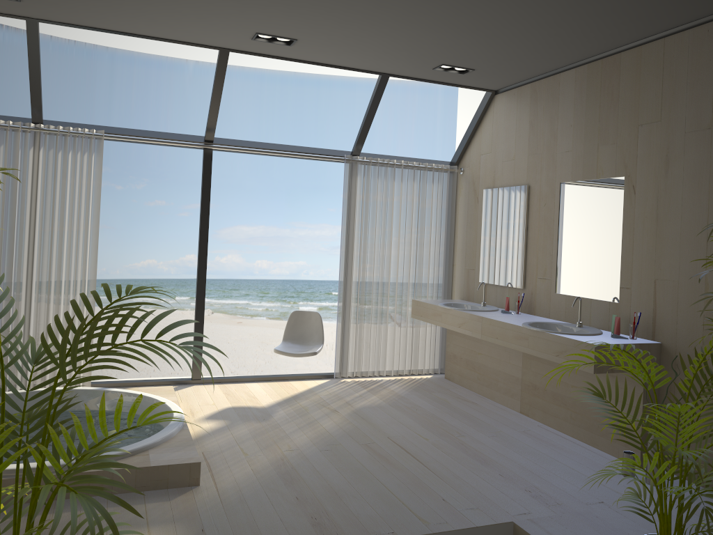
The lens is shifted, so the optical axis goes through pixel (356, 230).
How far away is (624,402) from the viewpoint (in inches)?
100

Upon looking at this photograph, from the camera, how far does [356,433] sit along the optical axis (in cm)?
422

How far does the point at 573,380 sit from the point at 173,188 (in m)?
12.5

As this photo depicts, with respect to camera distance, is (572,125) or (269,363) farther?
(269,363)

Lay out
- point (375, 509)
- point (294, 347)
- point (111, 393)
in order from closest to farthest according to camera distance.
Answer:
point (375, 509) → point (111, 393) → point (294, 347)

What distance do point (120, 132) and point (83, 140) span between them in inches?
12.3

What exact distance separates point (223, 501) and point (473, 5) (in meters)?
3.07

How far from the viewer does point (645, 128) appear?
13.3 ft

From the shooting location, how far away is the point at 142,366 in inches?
588

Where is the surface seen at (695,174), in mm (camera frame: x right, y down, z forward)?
(2036, -336, 3697)

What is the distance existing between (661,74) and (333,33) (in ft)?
7.16

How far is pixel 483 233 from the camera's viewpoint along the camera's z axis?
574 cm

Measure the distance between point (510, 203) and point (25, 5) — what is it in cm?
395

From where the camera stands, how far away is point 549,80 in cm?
500

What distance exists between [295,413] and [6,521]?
2177 mm

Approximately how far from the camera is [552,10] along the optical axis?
12.1 feet

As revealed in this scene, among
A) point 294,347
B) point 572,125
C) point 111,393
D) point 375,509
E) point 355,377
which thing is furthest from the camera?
point 355,377

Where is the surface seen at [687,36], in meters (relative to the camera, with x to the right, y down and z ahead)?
(2.04, -1.19, 3.80)

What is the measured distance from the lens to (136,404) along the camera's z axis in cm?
156

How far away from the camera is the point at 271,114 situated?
15.8 meters

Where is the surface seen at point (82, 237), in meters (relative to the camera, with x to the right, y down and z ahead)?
(-2.20, 0.06, 4.94)

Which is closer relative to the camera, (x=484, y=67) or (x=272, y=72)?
(x=484, y=67)

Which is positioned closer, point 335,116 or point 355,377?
point 355,377
